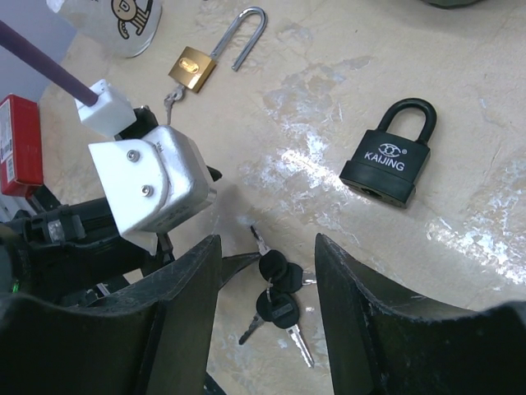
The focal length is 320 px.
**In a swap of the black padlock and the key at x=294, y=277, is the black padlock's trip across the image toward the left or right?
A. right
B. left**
B. left

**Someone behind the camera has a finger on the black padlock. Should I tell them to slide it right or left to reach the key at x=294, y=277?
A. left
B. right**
A. left

